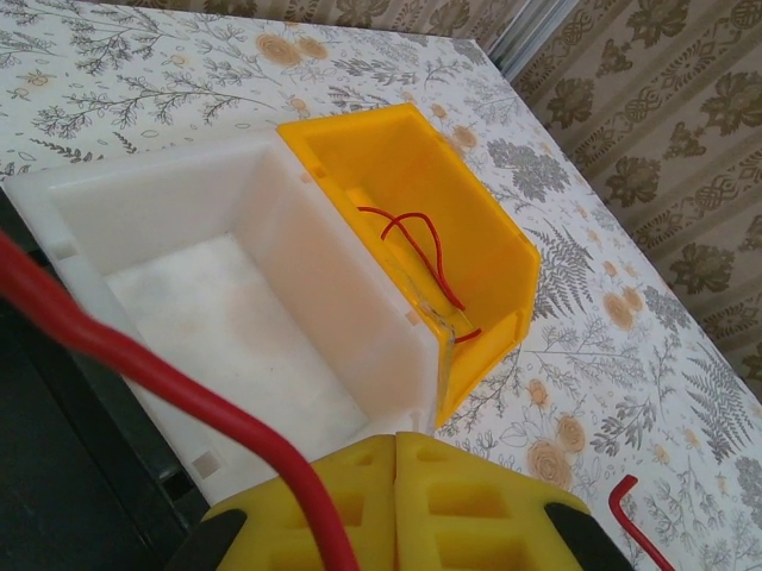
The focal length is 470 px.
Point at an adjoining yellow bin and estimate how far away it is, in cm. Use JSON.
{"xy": [382, 159], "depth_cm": 33.5}
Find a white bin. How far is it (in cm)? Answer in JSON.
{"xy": [210, 250], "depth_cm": 27.2}
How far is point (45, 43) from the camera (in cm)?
29.1
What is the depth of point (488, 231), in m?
0.310
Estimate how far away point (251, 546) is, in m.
0.056
